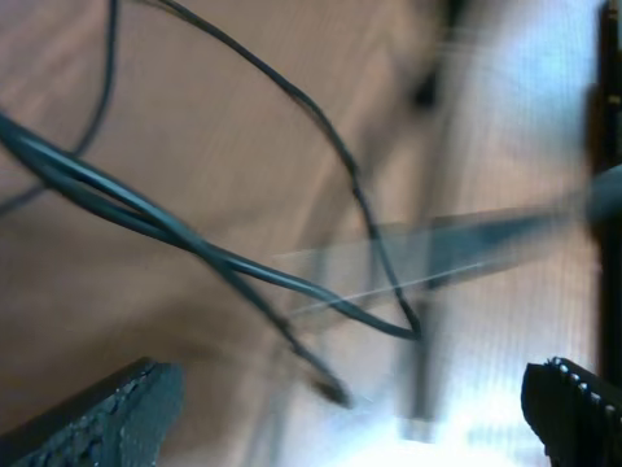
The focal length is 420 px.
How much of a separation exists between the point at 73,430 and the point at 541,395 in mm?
95

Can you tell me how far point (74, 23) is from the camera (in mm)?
297

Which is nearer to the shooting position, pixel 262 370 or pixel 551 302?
pixel 262 370

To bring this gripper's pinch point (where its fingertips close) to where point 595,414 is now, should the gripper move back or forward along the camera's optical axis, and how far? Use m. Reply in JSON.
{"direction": "back", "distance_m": 0.024}

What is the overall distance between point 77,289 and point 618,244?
0.356 meters

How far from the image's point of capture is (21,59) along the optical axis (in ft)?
0.919

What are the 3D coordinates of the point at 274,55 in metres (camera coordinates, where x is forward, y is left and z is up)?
(0.315, 0.026, 0.132)

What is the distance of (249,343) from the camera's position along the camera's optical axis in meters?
0.237

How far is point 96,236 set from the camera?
0.808 feet

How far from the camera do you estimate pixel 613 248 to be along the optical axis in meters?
0.294

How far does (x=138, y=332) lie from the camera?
0.231 m

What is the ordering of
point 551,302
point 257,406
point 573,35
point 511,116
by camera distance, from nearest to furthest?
point 257,406 < point 551,302 < point 511,116 < point 573,35

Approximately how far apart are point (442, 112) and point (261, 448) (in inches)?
10.42

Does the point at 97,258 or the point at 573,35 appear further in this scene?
the point at 573,35

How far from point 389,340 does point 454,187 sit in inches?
4.86

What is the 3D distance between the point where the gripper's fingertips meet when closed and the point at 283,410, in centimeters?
14.7

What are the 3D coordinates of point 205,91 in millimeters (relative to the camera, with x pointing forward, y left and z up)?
(294, 71, 96)

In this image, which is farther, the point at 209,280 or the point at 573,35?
the point at 573,35

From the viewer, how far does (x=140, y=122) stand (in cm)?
27.7

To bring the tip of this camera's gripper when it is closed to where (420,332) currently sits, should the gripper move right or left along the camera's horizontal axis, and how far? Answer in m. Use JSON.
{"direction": "right", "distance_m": 0.058}

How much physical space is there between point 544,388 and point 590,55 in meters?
0.423

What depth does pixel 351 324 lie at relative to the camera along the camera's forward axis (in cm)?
24.9

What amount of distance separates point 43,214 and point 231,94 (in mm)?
135

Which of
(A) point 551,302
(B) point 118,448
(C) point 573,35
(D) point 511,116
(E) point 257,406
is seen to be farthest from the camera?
(C) point 573,35

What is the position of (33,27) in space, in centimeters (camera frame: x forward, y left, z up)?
(29.0, 17.8, 13.3)

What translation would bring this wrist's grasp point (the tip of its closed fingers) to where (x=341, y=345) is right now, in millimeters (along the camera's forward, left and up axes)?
(149, -9, -31)

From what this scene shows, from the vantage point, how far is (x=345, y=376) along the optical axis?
238mm
